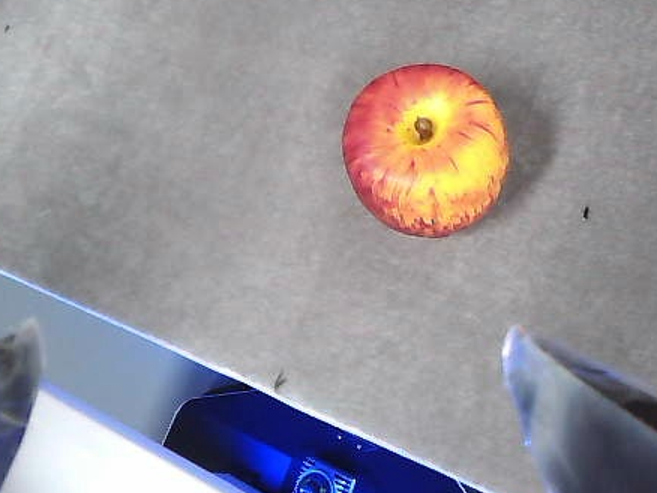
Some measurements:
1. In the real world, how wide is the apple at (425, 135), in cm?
About 6.7 cm.
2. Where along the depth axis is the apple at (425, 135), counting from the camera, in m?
About 0.280 m.
